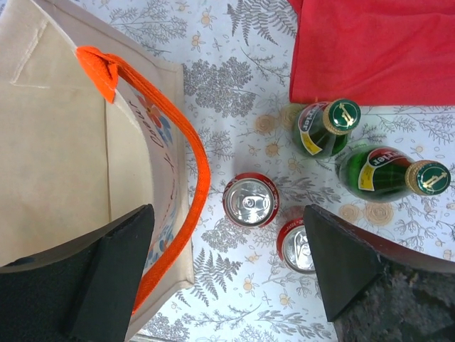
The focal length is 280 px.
<question>What's the minimum gripper opening that fits around the red can near [250, 195]?
A: 3.4cm B: 6.1cm C: 10.9cm</question>
<answer>B</answer>
<question>Which of these two is further from the camera: the Perrier bottle near [378, 174], the orange handle near [103, 68]?
A: the orange handle B: the Perrier bottle</question>
<answer>B</answer>
<question>What is the distance between the camera and the red can near [250, 195]?
A: 167.2cm B: 30.5cm C: 94.8cm D: 53.7cm</question>
<answer>B</answer>
<question>The Perrier bottle near [378, 174] and the orange handle near [103, 68]: distance?
A: 7.2cm B: 48.6cm C: 25.7cm D: 13.6cm</question>
<answer>C</answer>
